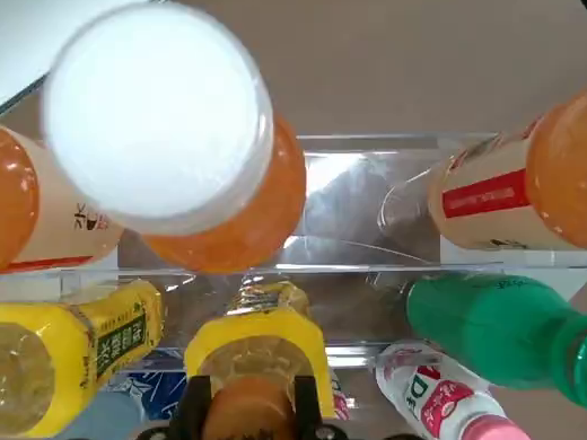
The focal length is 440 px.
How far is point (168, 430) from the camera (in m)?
0.11
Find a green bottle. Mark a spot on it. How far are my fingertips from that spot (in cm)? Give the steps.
Where the fingertips would meet: at (255, 394), depth ≈ 15.6 cm
Green bottle: at (507, 326), depth ≈ 22.4 cm
Ahead = object depth - fingertip depth = 22.4 - 15.6 = 6.8 cm
Right of the fingertips ≈ 12.6 cm
Down from the fingertips ≈ -1.0 cm
Straight-line distance = √(ahead² + right² + down²) = √(6.8² + 12.6² + (-1.0)²) = 14.4 cm
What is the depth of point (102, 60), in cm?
7.1
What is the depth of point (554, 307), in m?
0.21
